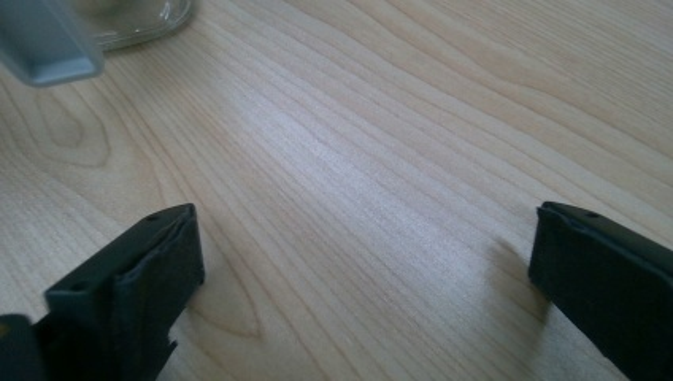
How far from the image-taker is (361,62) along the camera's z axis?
0.137 m

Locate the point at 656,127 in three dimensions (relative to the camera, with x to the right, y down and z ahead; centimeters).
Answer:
(11.5, -2.2, 12.3)

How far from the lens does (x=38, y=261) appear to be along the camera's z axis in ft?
0.333

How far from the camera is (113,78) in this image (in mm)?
134

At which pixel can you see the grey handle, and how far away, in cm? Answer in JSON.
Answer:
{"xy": [49, 43], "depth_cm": 10.4}

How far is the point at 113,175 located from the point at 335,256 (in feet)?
0.260

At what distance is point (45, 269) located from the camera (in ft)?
0.330

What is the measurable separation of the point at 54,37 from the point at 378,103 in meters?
0.105

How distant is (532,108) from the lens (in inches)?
5.01

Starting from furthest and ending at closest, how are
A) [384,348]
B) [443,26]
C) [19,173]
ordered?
1. [443,26]
2. [19,173]
3. [384,348]

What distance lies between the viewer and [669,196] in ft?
0.368

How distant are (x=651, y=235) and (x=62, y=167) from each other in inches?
7.56

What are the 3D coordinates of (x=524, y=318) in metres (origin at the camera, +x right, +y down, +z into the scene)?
(0.053, 0.036, 0.096)

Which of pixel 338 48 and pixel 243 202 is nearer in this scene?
pixel 243 202

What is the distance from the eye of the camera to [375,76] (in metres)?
0.134

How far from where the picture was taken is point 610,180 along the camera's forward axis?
0.115 m

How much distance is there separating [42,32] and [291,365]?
11.9 centimetres

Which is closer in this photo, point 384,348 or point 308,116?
point 384,348
